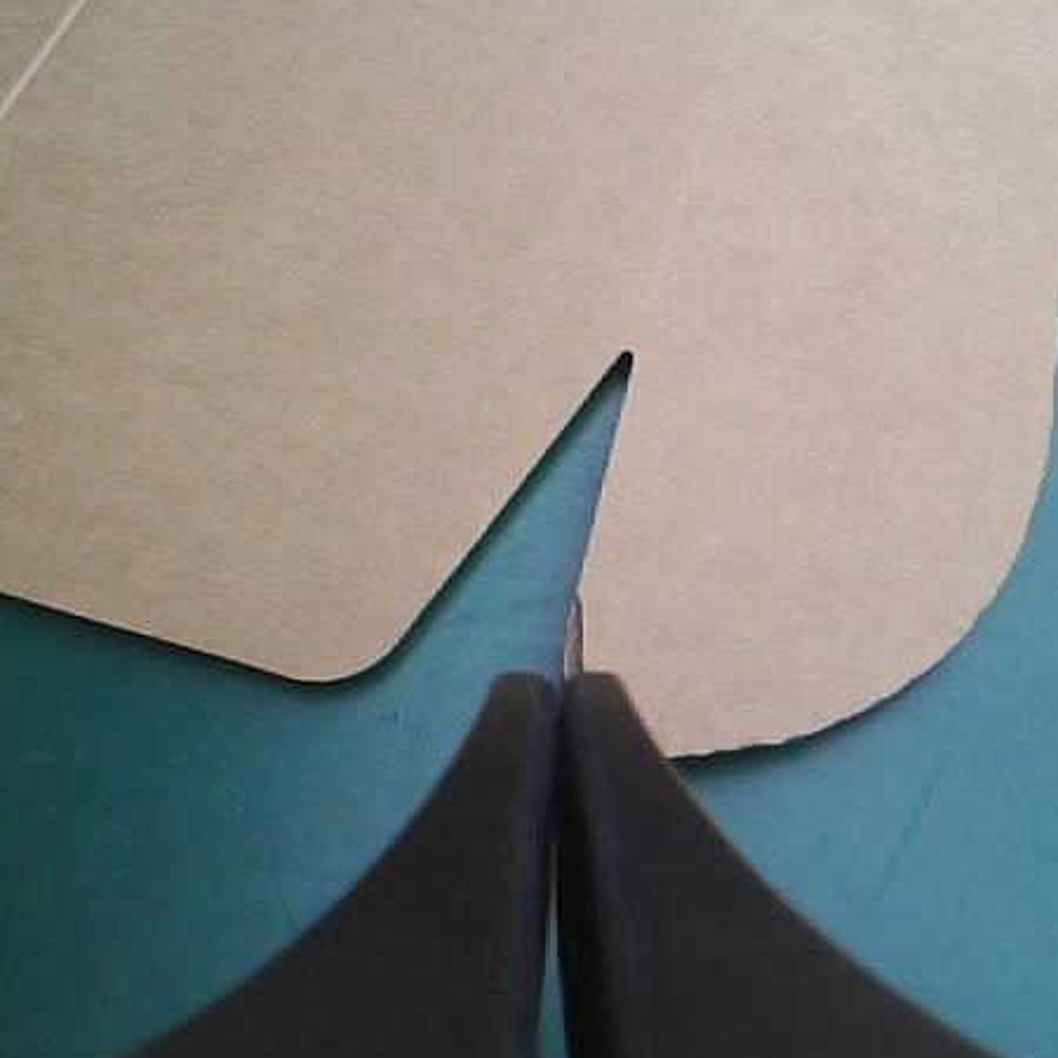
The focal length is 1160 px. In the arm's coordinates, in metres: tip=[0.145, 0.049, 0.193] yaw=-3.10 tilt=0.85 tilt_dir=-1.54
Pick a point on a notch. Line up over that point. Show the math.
Notch: pixel (617, 375)
Going straight down, the gripper lands at: (534, 896)
Offset right in the image ≈ 0.017 m
Offset up in the image ≈ 0.115 m
Image right, in the arm's axes = (cos(yaw), sin(yaw)) = (cos(-3.10), sin(-3.10)) = (-0.999, -0.042)
Image up, in the arm's axes = (-sin(yaw), cos(yaw)) = (0.042, -0.999)
Move = offset right × image right + offset up × image up = 0.017 × (-0.999, -0.042) + 0.115 × (0.042, -0.999) = (-0.012, -0.116) m
Goal = tip + move = (0.145, 0.049) + (-0.012, -0.116) = (0.133, -0.067) m
Distance to move = √((-0.012)² + (-0.116)²) = 0.117 m
Lined up already (within 0.02 m)? 0.117 ≥ 0.02, so no
